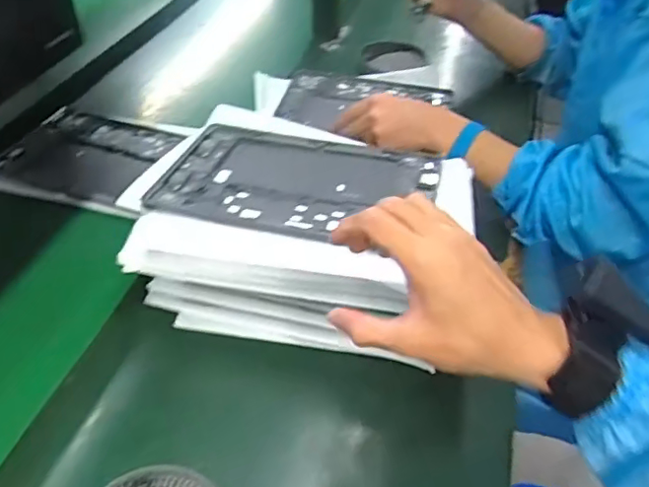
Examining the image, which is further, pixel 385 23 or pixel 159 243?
pixel 385 23

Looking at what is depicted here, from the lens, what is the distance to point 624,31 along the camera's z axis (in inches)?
22.72

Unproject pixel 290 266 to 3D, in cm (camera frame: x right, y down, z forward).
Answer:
(-2.9, 2.0, 49.3)

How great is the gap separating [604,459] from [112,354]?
16.27 inches

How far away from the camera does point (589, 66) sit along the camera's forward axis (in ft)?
2.457

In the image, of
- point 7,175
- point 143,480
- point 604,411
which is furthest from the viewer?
point 7,175

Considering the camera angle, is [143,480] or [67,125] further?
[67,125]

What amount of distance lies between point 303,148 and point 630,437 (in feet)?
1.325

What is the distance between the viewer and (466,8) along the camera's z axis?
0.879 metres

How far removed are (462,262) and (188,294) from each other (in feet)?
0.978

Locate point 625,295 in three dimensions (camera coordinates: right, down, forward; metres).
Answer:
(0.185, 0.032, 0.357)

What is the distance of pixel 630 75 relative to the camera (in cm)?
56.6

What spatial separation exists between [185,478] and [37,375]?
0.185m

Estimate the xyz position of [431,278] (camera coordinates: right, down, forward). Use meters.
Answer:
(0.066, 0.022, 0.359)

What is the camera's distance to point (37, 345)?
55.0 cm

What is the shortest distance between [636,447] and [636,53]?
0.395m

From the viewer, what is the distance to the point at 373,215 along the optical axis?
0.388 m

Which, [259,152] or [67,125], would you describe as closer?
[259,152]

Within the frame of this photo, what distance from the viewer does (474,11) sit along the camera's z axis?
87.4 centimetres

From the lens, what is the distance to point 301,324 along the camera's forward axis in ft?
1.736

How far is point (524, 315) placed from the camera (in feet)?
1.168

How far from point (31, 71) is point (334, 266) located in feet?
2.038

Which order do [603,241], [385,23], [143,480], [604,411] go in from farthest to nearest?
[385,23]
[603,241]
[143,480]
[604,411]
